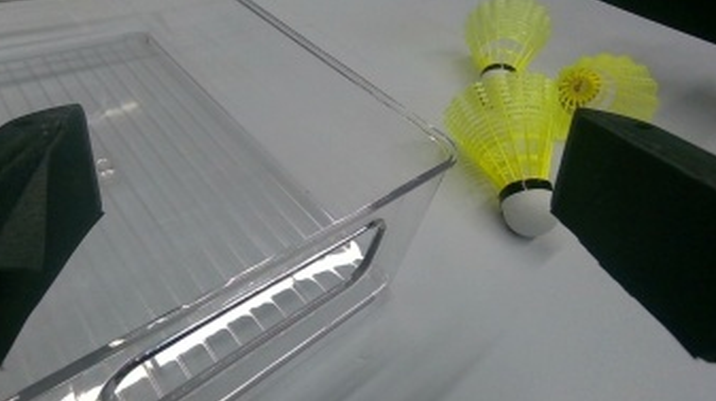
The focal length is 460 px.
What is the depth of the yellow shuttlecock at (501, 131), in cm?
25.3
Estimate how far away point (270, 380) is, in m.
0.16
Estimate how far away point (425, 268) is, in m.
0.21
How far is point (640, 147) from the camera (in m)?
0.07
